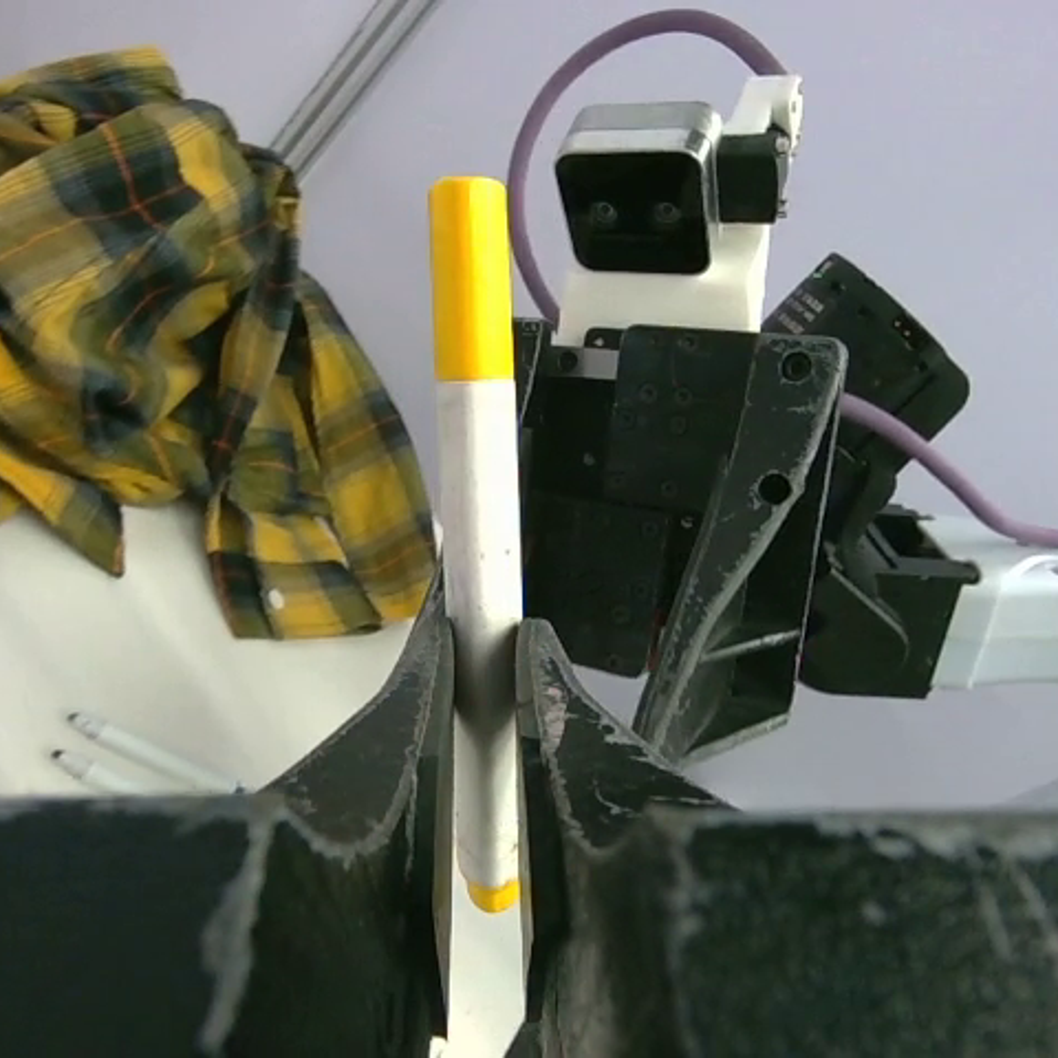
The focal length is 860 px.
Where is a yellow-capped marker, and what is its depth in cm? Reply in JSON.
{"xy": [479, 505], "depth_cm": 13.7}
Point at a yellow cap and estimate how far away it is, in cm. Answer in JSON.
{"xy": [470, 247], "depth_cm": 12.9}
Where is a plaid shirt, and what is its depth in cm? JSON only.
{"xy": [87, 329], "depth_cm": 42.4}
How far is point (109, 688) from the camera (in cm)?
39.0
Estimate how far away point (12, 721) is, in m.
0.343
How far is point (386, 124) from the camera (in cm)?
82.7
